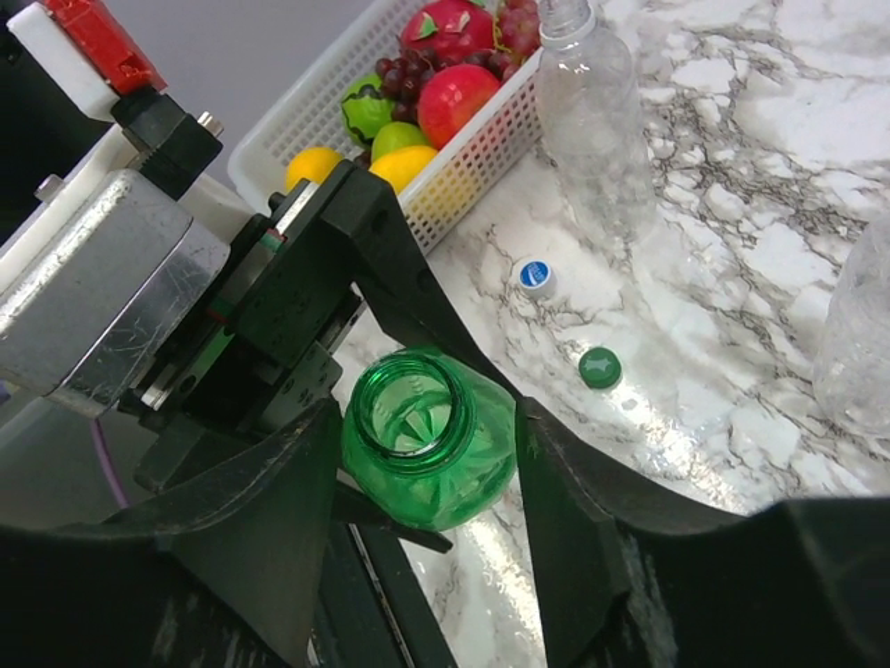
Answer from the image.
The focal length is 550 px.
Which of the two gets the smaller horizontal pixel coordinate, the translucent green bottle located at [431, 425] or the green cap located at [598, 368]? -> The translucent green bottle.
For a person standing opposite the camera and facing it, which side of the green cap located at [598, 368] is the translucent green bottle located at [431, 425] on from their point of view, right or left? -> Right.
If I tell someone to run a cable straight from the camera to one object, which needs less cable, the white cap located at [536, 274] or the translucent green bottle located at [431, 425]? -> The translucent green bottle.
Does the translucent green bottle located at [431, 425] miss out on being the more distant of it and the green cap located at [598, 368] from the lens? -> Yes.
